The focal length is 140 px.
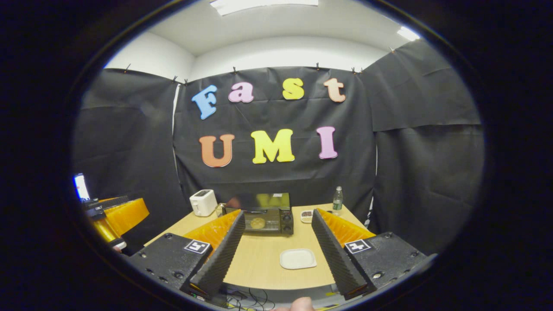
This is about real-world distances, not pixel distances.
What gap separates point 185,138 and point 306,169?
1122 mm

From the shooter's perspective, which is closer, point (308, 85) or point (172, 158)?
point (172, 158)

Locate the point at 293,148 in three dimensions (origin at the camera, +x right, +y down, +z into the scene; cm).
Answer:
(13.3, -9.9, 114.6)

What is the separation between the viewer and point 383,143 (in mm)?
914

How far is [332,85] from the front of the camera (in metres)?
1.084

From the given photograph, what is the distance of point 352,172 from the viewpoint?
1084mm

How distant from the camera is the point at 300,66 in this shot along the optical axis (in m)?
1.075

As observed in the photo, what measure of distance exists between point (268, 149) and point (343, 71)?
125.1cm

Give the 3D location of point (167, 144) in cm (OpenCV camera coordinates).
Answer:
(-95.7, -13.8, 91.8)

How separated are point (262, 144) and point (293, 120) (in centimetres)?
35.1

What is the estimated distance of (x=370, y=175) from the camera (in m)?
1.039

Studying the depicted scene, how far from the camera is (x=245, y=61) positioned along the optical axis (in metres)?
1.084

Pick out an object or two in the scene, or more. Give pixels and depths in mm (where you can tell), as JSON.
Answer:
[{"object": "small dish", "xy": [307, 214], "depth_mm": 789}, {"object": "electric oven", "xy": [264, 219], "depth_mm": 597}, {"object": "white toaster", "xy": [203, 201], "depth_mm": 766}, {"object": "bottle", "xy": [337, 200], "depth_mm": 734}, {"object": "table", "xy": [263, 267]}, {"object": "white plate", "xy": [297, 258], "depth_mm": 424}]

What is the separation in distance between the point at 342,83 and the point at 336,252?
1.507 meters

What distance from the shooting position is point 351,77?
3.456 ft

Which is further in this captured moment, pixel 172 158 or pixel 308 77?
pixel 308 77

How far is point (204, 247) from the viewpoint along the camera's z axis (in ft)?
0.201
